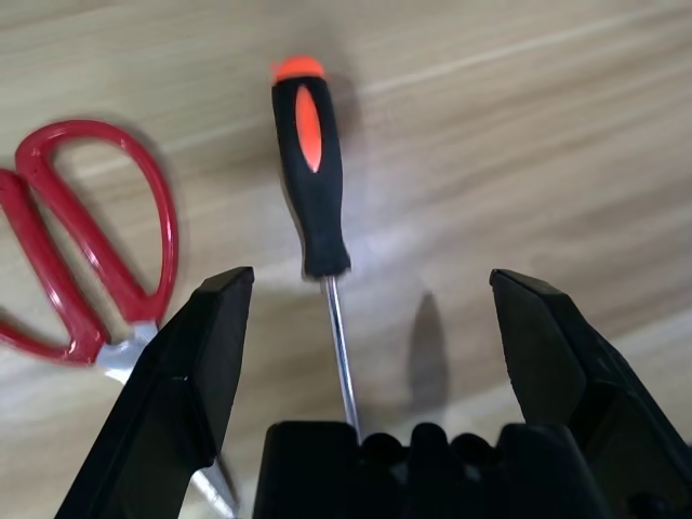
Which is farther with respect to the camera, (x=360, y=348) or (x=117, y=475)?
(x=360, y=348)

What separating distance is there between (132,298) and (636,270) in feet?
0.688

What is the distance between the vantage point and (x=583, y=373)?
7.8 cm

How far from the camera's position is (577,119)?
0.186 meters

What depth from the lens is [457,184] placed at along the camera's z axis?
0.180 meters

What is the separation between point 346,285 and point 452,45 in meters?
0.114

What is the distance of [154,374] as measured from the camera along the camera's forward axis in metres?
0.080

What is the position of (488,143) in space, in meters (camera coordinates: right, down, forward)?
(0.062, -0.050, 0.182)

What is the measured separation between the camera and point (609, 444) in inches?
2.97

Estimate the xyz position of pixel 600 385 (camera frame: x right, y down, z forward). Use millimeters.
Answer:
(46, 23, 75)

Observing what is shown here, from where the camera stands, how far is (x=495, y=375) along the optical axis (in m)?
0.173

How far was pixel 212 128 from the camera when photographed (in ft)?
0.576

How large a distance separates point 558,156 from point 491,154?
30 mm

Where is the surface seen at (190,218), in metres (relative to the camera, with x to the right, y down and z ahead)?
(-0.062, -0.016, 0.172)

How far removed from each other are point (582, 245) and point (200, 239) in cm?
16.0

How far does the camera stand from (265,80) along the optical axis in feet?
0.586

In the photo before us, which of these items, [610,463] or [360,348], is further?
[360,348]

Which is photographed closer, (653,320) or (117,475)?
(117,475)

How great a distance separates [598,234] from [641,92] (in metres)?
0.069

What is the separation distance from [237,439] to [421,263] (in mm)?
101

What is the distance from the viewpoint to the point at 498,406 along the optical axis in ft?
0.565
